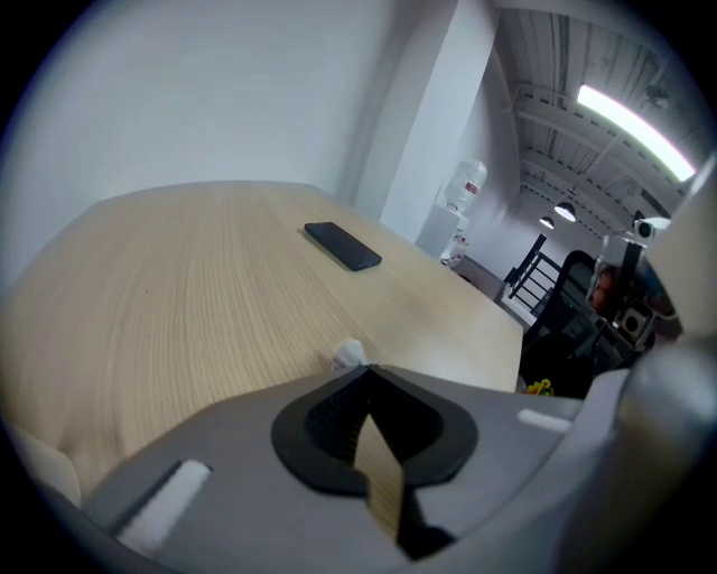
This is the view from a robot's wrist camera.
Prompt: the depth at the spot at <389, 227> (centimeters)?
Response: Maybe 100.9 cm.

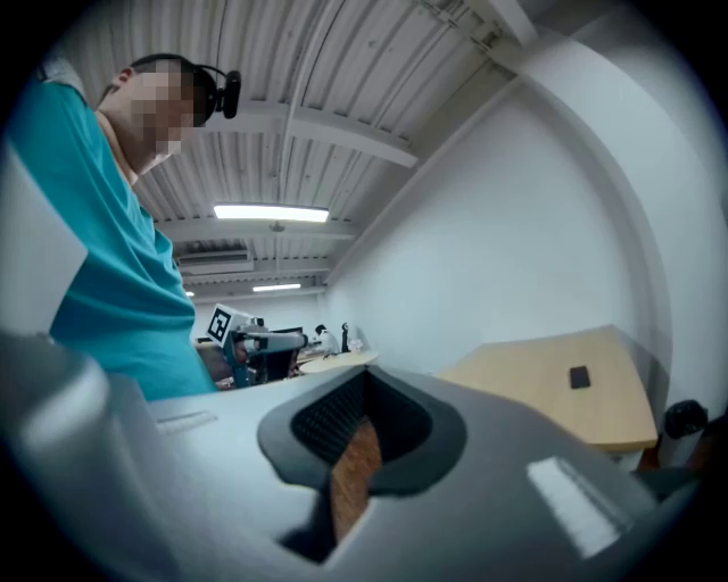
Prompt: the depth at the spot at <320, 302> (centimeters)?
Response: Maybe 530.9 cm.

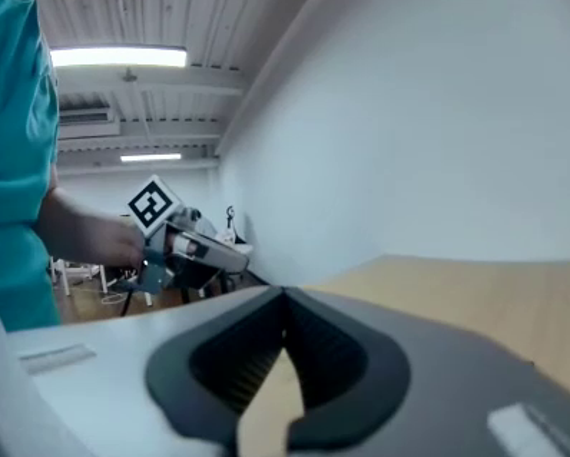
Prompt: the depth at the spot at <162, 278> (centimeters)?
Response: Maybe 27.7 cm.

